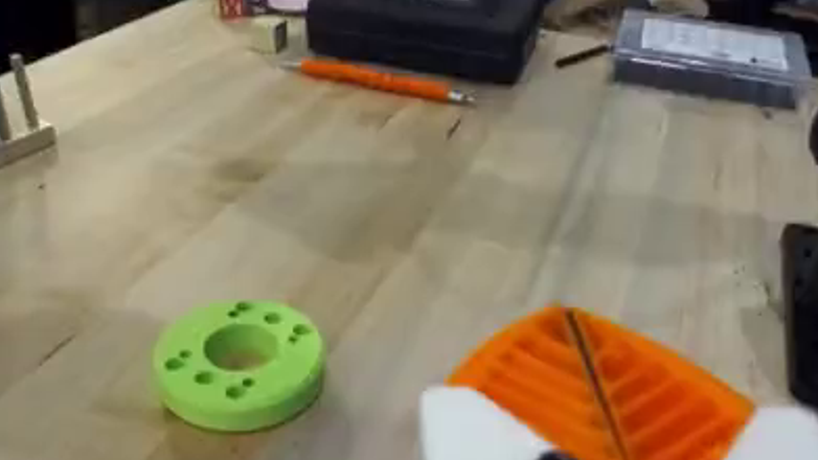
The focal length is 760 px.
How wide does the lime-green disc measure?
Around 8.5 cm
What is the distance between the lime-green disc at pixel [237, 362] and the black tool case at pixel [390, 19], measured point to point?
Around 49.3 cm
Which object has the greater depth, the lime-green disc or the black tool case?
The black tool case
